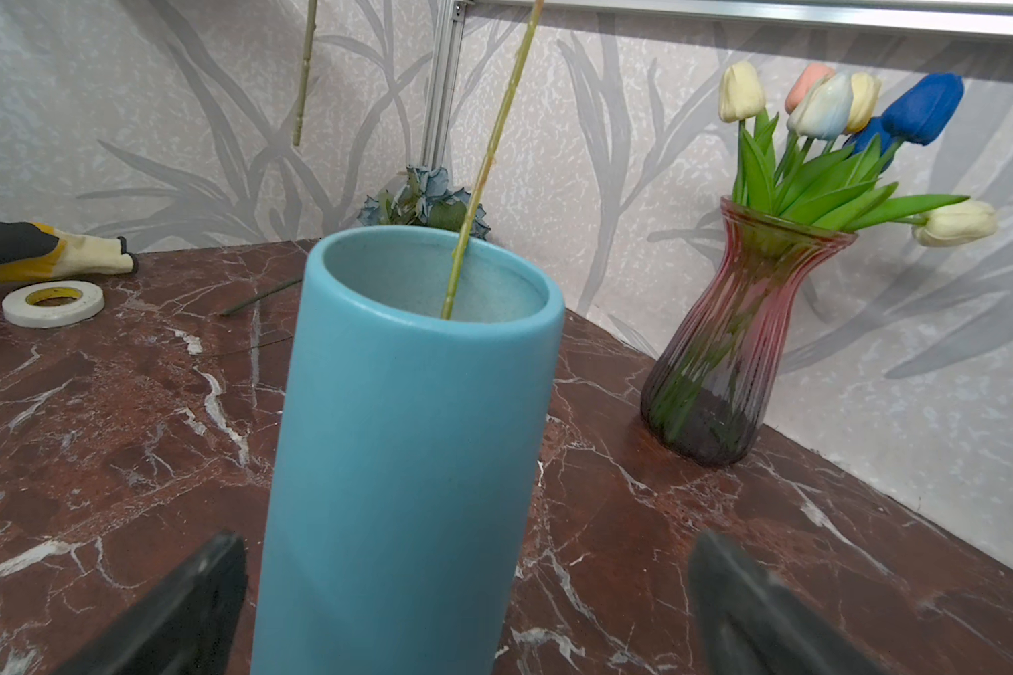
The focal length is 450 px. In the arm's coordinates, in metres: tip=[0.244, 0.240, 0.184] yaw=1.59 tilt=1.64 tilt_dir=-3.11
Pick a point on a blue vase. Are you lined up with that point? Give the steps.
Blue vase: at (418, 397)
Going straight down, the gripper lands: below the picture
Gap right in the picture ≈ -0.013 m
Gap up in the picture ≈ 0.015 m
Picture right, in the arm's axes = (cos(yaw), sin(yaw)) = (cos(1.59), sin(1.59)) = (-0.019, 1.000)
Picture up, in the arm's axes = (-sin(yaw), cos(yaw)) = (-1.000, -0.019)
Move = gap right × picture right + gap up × picture up = -0.013 × (-0.019, 1.000) + 0.015 × (-1.000, -0.019) = (-0.015, -0.013) m
Goal = tip + move = (0.244, 0.240) + (-0.015, -0.013) = (0.229, 0.227) m
Distance to move = √((-0.015)² + (-0.013)²) = 0.01985 m
Lined up (within 0.02 m)? 0.01985 < 0.02, so yes
